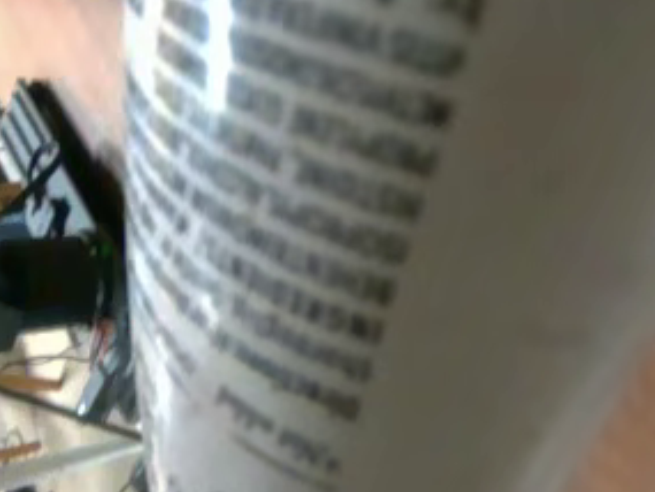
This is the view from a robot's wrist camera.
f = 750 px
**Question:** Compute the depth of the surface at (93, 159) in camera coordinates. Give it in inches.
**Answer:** About 22 in.

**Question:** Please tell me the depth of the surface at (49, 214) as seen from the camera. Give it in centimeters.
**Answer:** About 53 cm.

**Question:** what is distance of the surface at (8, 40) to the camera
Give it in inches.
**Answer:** About 26 in.

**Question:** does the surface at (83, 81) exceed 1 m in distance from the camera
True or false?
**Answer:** False.

